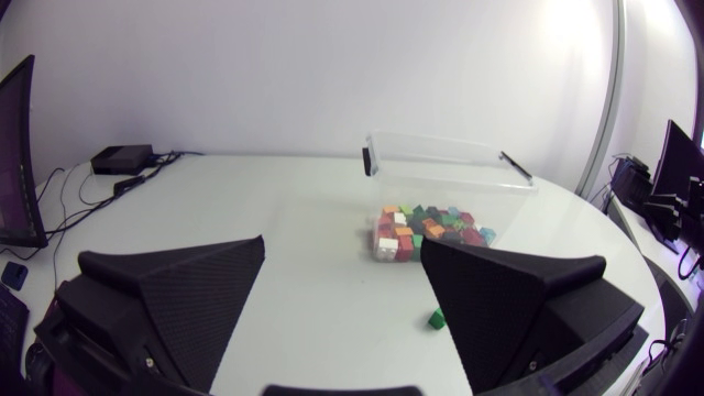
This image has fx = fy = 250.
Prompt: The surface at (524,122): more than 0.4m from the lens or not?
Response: Yes

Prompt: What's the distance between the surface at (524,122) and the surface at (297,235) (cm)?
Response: Looks like 91.9cm.

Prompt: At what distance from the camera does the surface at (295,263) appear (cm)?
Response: 39.0cm.

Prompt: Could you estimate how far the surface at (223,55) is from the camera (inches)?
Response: Estimated at 23.4in.

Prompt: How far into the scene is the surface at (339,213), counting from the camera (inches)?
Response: 20.6in, roughly.

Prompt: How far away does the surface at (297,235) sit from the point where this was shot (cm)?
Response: Its depth is about 45.1cm.

